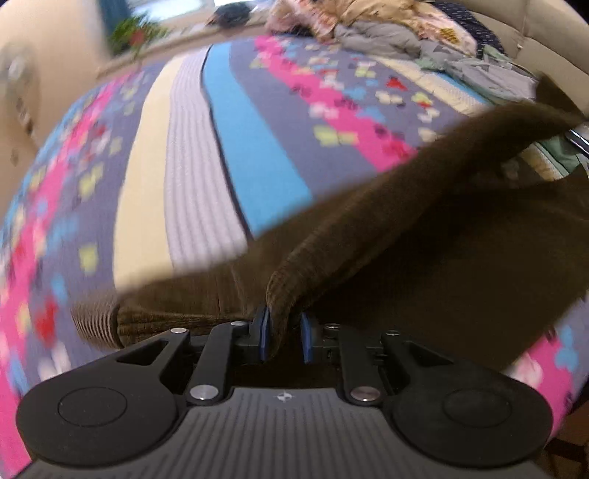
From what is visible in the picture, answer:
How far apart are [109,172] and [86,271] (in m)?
0.249

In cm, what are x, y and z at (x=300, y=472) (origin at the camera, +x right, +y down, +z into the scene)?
(0.2, 4.1, 3.7)

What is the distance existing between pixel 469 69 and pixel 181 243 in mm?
1028

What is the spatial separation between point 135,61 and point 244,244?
1.862 meters

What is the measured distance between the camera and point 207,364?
72 millimetres

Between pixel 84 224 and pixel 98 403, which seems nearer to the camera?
pixel 98 403

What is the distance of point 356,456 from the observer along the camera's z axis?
4.0 cm

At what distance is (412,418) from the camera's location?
48 millimetres

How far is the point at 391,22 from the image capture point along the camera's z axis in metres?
0.729

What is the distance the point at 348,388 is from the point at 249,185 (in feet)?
1.156

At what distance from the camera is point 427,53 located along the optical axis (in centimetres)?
74.7

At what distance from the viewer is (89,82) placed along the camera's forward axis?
4.113 feet

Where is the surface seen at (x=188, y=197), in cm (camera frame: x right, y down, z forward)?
(-14.5, -7.2, 38.2)

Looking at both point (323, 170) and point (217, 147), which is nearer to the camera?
point (323, 170)

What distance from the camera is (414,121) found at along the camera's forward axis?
1.667 ft

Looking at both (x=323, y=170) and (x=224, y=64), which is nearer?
(x=323, y=170)

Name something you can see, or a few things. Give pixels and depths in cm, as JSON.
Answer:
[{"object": "bed", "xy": [228, 155], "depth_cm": 44.0}]

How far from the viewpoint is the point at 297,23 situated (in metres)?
0.998
